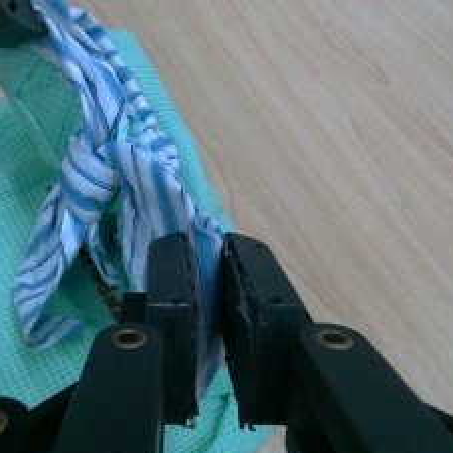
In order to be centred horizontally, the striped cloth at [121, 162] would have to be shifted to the right.
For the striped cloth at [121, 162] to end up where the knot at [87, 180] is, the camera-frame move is 0.9 centimetres to the left, 0.3 centimetres down and 0.8 centimetres forward.
